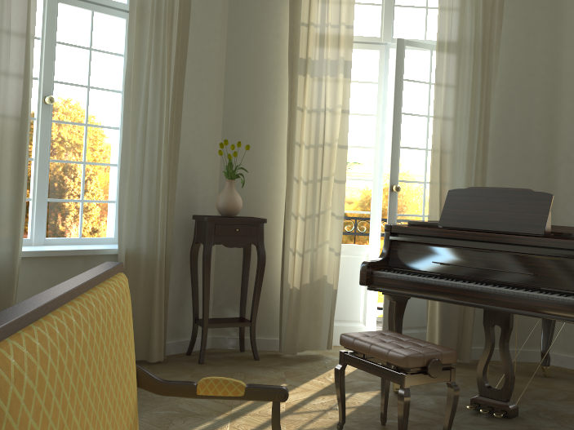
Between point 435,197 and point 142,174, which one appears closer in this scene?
point 142,174

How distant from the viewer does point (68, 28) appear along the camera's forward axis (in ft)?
17.5

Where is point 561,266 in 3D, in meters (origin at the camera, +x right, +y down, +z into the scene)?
(1.56, 0.29, 4.11)

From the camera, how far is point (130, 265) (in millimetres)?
5369

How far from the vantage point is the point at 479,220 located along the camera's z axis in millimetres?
4541

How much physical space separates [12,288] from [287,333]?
2256mm

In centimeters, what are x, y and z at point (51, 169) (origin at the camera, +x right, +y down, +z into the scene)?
(-173, -34, 531)

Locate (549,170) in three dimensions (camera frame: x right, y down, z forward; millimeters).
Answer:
(2243, -377, 6148)

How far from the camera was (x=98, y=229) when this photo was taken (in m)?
5.64

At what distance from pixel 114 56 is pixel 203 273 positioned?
184 cm

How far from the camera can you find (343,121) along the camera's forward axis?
5.92m

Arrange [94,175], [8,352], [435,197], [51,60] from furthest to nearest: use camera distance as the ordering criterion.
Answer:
1. [435,197]
2. [94,175]
3. [51,60]
4. [8,352]

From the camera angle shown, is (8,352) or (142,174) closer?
(8,352)

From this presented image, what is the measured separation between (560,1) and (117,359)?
213 inches

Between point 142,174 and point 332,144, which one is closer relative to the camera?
point 142,174

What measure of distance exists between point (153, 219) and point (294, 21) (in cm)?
199

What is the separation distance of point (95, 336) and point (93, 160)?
4.00m

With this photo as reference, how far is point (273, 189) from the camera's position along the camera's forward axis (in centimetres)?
610

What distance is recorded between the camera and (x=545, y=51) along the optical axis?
6.12 meters

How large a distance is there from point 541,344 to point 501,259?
1.68m

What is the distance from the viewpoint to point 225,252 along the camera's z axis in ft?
20.0

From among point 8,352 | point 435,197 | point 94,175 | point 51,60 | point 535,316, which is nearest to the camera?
point 8,352

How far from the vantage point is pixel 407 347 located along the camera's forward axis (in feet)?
12.6
